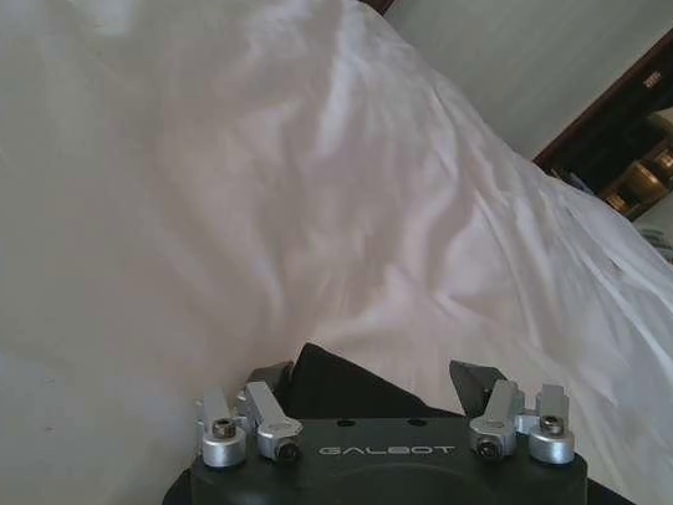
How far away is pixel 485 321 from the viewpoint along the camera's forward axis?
0.338 meters

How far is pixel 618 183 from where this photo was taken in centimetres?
239.6

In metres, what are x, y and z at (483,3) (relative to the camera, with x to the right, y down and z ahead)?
(0.906, -1.540, 3.033)

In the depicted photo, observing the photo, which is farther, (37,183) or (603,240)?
(603,240)

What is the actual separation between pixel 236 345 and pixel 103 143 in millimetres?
96

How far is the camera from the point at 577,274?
63.0cm

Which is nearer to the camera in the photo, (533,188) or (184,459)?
(184,459)

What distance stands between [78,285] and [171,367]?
38mm

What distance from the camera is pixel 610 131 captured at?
10.780ft

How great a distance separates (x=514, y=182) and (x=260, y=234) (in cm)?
75.1

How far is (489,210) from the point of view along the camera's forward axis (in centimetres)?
55.9

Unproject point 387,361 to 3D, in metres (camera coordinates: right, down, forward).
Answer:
(0.025, 0.054, 0.241)

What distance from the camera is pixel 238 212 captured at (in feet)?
0.809

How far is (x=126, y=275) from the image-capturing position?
0.169 meters

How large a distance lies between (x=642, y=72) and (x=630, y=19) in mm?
337

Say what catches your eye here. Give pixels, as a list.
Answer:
- black cloth (337,386)

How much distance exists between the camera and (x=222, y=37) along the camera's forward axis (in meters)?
0.373

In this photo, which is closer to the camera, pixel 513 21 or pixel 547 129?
pixel 513 21
